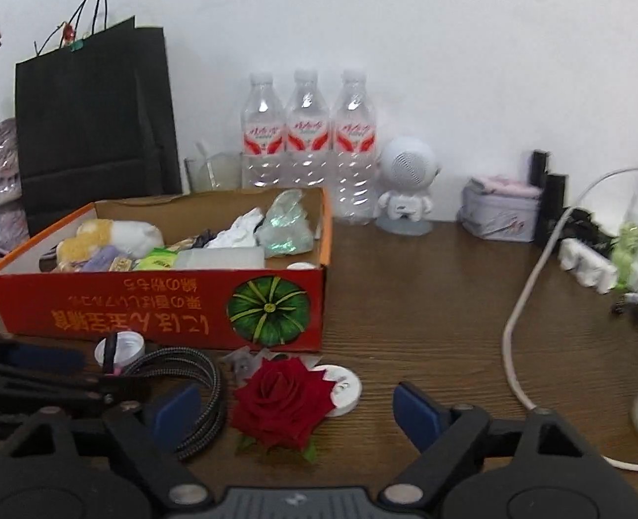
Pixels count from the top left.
**In three-dimensional space, how far apart are point (214, 283) and the red rose at (279, 403)?
A) 29.2 cm
B) 9.8 cm
C) 20.3 cm
D) 14.1 cm**
B

**From where this photo was taken, how far away is point (59, 476)?
A) 14.0 cm
B) 6.6 cm
C) 4.6 cm
D) 9.6 cm**
C

**With the red rose at (279, 403) as zero, what's the depth of point (212, 18)?
A) 27.1 cm
B) 49.0 cm**
A

**How far is point (273, 457) from me, looking through this camera?
A) 30.6 cm
B) 18.1 cm
C) 6.3 cm
D) 10.7 cm**
B

**is point (214, 283) nearer to camera compared to point (31, 82)
A) Yes
B) No**
A

**Tell me the distance between the camera and point (351, 154).
A) 84.6 cm
B) 148.2 cm
C) 48.2 cm**
C

